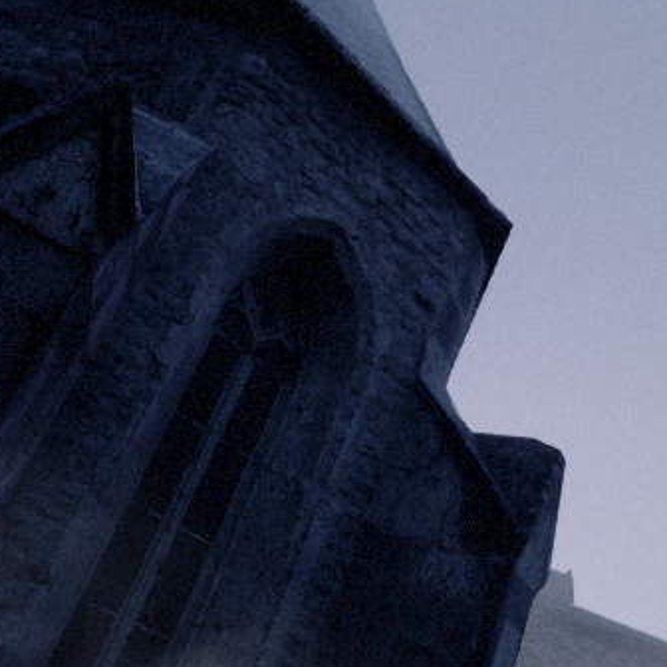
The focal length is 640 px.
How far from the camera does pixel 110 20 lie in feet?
15.1

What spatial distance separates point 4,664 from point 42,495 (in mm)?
841

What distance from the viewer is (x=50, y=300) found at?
2.09m

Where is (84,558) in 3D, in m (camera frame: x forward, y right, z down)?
(3.33, -1.42, 1.28)

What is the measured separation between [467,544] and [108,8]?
176 inches

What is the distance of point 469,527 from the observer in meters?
4.01

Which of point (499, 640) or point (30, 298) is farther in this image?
point (499, 640)

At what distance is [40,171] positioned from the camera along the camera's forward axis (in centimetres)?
222

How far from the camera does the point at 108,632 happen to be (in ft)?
11.7

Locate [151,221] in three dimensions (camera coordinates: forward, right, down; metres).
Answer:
(3.02, -0.89, -0.54)

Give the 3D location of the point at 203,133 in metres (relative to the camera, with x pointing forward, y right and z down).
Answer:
(4.13, -0.87, -1.28)

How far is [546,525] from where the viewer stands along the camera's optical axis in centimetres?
419

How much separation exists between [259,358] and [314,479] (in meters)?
0.98

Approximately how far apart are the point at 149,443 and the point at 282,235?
1.67 m

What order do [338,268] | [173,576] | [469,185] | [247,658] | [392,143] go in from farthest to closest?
[469,185] → [392,143] → [338,268] → [173,576] → [247,658]

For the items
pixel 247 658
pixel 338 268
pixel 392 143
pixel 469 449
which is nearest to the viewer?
pixel 247 658

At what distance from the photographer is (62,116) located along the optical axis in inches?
90.3

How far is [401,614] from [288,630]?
0.70m

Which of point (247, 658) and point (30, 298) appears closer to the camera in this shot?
point (30, 298)

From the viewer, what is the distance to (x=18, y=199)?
85.1 inches

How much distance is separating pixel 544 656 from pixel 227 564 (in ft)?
60.1

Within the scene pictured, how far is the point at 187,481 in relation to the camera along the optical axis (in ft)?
13.4
